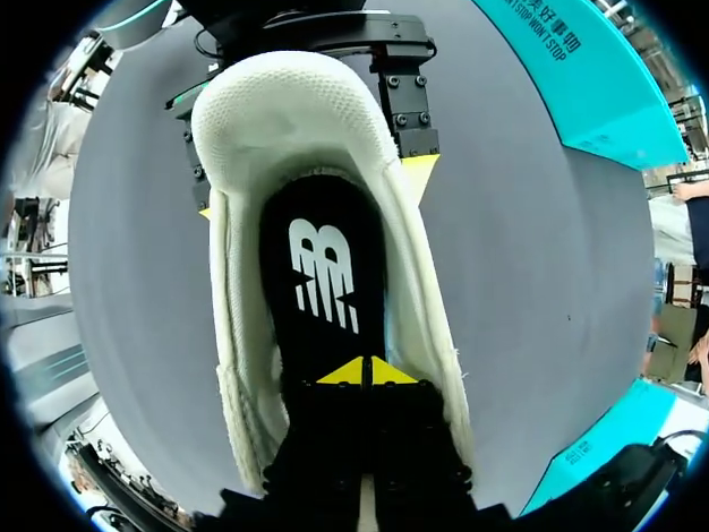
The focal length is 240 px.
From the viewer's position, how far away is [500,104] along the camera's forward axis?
5.77 inches

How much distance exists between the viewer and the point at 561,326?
6.08 inches

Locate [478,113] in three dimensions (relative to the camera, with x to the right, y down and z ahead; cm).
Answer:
(10.0, -12.7, 14.7)

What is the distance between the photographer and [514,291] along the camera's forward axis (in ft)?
0.501

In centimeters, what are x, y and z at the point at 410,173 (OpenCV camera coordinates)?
(2.6, -4.4, 10.5)

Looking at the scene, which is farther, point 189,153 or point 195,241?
point 195,241

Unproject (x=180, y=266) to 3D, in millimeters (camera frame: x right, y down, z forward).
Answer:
(-136, 0, 150)

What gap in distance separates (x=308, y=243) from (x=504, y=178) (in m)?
0.155

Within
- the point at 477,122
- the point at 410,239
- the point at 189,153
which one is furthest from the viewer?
the point at 477,122

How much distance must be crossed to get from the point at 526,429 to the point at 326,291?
10.21 inches

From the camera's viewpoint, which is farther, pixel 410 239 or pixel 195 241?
pixel 195 241

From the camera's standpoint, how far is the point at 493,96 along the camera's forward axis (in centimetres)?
14.6

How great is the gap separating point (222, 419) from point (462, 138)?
30.6 cm

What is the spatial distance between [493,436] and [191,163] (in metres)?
0.311

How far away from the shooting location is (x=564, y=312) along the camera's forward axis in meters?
0.154

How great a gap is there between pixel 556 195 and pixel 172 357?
371mm

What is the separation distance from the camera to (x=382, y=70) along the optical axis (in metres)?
0.085

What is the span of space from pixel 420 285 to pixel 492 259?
0.117m

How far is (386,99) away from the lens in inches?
3.65

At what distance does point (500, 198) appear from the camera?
0.492ft

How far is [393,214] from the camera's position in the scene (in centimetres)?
6.4

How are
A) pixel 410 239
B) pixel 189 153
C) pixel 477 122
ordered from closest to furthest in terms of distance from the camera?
pixel 410 239 < pixel 189 153 < pixel 477 122
